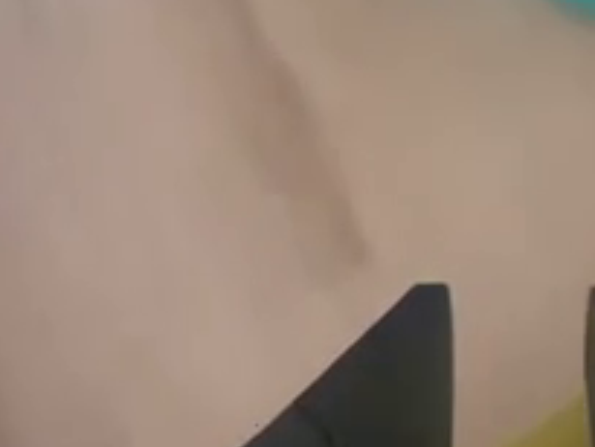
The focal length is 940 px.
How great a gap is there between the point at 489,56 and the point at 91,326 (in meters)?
0.157

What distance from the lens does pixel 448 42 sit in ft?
1.019

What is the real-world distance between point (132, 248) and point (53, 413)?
5.7 cm

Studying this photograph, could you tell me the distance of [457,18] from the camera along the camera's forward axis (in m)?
0.311

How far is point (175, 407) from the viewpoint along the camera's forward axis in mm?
307

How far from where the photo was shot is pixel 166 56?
335 mm

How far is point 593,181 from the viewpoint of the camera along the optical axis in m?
0.289

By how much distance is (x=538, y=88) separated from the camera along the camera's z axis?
300 mm

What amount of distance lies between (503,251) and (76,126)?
153 mm

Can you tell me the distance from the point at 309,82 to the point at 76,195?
87 millimetres

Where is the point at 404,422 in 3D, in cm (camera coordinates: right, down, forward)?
(0.8, 1.5, 7.1)

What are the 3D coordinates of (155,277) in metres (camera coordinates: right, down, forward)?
(-0.045, 0.017, 0.318)

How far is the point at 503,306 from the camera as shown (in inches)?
11.34

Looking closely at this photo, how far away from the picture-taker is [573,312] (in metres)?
0.283

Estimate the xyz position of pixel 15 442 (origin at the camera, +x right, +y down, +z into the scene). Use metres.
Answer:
(-0.087, 0.068, 0.318)

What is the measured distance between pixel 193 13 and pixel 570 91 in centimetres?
13.4

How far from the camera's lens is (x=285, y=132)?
318mm

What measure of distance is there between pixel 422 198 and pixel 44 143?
0.435 feet
